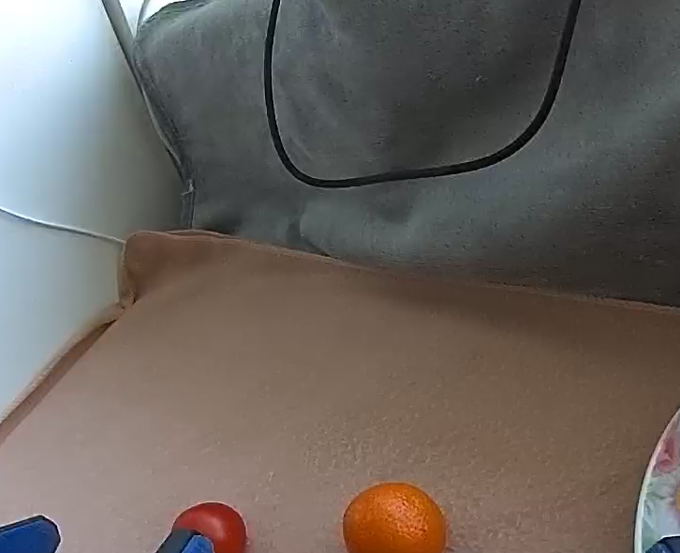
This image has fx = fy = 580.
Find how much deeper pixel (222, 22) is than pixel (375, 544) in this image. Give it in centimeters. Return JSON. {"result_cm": 15.6}
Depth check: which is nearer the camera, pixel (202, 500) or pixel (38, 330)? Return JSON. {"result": "pixel (202, 500)"}
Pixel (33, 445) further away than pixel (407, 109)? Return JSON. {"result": true}
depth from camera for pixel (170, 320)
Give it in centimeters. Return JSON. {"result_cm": 41.1}
